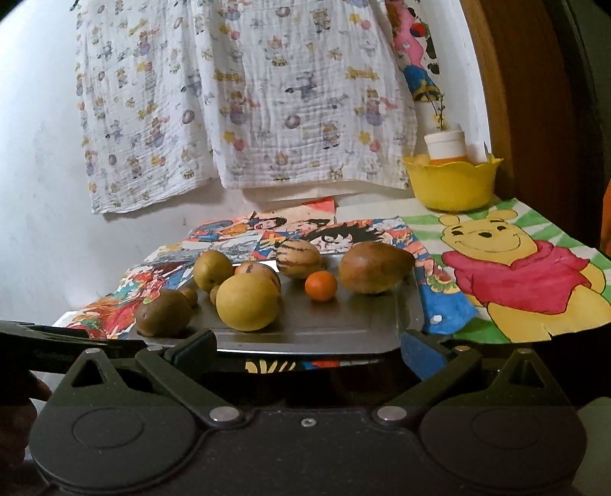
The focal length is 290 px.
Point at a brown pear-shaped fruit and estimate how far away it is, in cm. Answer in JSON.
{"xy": [372, 267], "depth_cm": 26.4}
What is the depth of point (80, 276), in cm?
90.4
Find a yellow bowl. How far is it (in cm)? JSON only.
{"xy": [455, 186], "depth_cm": 44.4}
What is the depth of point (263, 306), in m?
0.24
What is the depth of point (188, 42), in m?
0.52
